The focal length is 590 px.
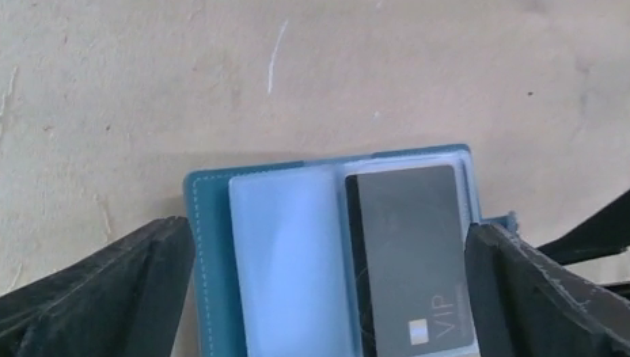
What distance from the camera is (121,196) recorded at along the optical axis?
0.24 metres

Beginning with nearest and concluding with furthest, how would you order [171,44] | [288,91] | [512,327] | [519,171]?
[512,327], [171,44], [288,91], [519,171]

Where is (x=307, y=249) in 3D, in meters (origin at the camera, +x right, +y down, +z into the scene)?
(-0.003, 0.030, 0.253)

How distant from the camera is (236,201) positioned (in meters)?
0.24

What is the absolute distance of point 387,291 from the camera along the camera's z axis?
0.887 feet

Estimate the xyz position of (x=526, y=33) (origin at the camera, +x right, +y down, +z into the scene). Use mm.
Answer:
(127, -87, 338)

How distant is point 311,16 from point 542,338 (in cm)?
22.0

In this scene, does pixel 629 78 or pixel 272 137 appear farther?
pixel 629 78

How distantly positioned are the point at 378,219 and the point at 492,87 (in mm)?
114

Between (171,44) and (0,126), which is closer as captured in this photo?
(0,126)

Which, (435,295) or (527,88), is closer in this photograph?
(435,295)

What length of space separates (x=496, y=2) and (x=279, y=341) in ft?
0.74

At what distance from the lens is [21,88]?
0.23 m

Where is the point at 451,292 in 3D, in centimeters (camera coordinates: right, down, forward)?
(6.6, 5.4, 28.1)

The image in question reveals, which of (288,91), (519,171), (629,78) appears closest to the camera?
(288,91)

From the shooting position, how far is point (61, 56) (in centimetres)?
23.7

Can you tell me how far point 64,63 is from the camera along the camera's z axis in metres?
0.24

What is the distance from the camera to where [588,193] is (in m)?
0.35

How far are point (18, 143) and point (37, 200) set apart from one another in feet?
0.07

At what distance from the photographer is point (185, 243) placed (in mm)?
148

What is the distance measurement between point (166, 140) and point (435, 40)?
0.501 feet

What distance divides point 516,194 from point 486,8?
0.356ft

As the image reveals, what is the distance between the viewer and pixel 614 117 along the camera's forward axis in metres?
0.36
